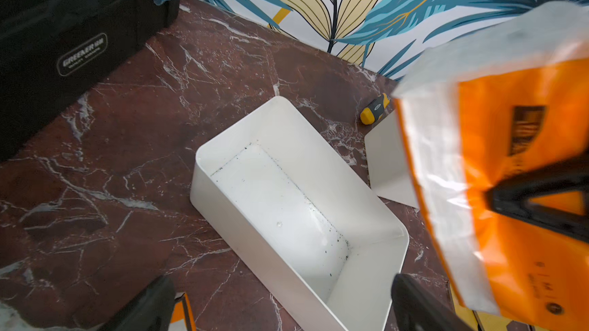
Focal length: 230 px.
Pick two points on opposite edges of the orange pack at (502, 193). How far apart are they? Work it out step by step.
Physical span: about 16.7 cm
Edge pixels: (502, 23), (502, 315)
Apparent span = 315 - 23 = 292 px
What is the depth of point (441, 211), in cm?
13.8
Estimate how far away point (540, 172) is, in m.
0.11
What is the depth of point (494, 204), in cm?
12.9
